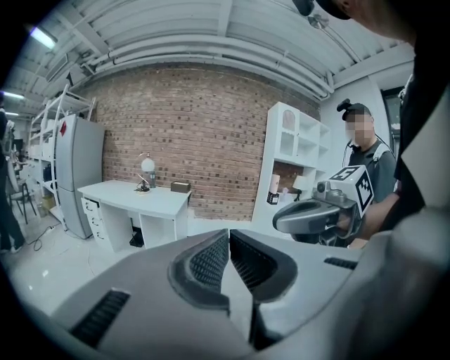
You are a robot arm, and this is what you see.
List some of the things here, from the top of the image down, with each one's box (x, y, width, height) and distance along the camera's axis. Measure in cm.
1. white shelf cabinet: [252, 103, 79, 135], 103.8 cm
2. table lamp: [137, 153, 18, 39], 86.8 cm
3. table lamp: [292, 176, 16, 25], 122.5 cm
4. brown tissue box: [171, 181, 20, 12], 113.1 cm

